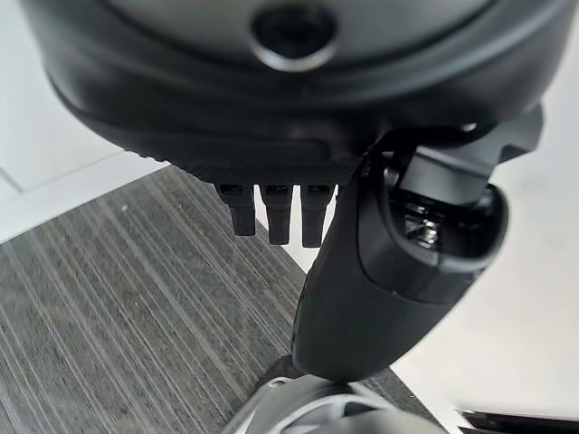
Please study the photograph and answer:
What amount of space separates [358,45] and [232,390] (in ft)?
1.985

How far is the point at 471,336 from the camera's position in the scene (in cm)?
35.3

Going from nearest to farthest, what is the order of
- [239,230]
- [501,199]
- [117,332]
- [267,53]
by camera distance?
1. [267,53]
2. [501,199]
3. [239,230]
4. [117,332]

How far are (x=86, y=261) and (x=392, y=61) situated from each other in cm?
71.1

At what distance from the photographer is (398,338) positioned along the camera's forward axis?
0.077 metres

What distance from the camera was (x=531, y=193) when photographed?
0.212 m

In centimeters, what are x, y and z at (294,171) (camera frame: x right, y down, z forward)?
(-0.2, -1.6, 7.8)

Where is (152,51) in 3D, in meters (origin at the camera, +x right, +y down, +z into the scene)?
(-0.023, -0.027, 0.041)

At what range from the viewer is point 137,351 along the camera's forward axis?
51.8cm

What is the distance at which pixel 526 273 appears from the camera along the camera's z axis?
0.250 m

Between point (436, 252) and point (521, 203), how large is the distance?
0.222 metres

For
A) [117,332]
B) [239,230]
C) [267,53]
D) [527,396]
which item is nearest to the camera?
[267,53]

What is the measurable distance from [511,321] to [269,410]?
28.9 centimetres

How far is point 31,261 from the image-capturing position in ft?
1.796

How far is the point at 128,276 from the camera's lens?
1.883ft

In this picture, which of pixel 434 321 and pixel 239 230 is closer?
pixel 434 321

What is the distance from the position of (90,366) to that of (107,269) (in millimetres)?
185

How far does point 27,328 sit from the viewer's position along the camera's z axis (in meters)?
0.494

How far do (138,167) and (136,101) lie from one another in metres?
0.731

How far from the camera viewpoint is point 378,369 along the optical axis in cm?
9.1

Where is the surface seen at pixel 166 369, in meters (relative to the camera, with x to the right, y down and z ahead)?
(-0.260, 0.268, 0.516)

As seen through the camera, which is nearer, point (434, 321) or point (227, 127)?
point (227, 127)
